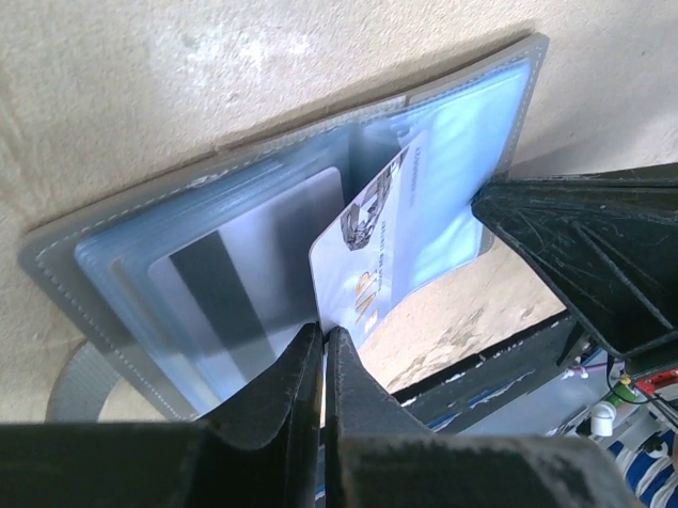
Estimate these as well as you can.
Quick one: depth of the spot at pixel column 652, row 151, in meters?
The camera is 0.262m from the spot at pixel column 652, row 151.
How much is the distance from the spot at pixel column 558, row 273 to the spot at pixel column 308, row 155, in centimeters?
11.1cm or so.
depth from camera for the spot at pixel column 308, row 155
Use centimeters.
I'd say 12.3cm.
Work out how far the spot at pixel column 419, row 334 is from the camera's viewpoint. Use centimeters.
Somewhere near 24.9cm.
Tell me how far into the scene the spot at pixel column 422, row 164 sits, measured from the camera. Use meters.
Depth: 0.146m.
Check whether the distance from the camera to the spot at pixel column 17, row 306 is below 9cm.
no
